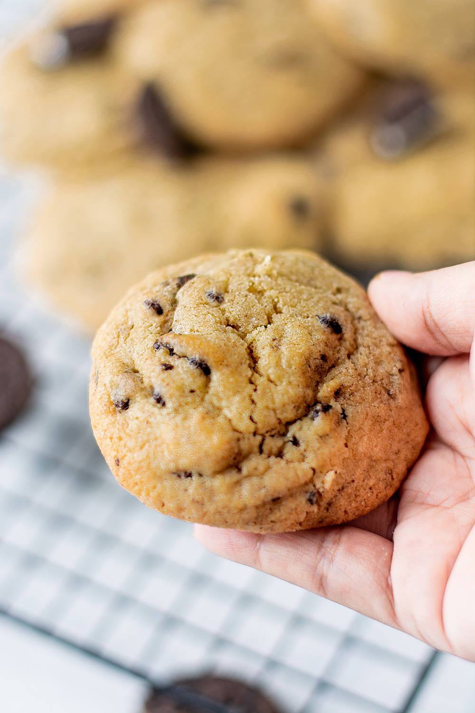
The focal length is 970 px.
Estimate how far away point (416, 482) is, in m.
0.26
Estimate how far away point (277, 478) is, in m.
0.23
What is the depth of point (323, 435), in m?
0.24
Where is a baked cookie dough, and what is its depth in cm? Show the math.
Pixel: (255, 395)
Endpoints: (92, 355), (426, 432)
Apparent size = √((426 - 92)² + (432 - 355)²) = 343 px
Physical size ≈ 8.4 cm
Distance = focal length × physical size / apparent size = 970 × 8.4 / 343 = 23.8 cm
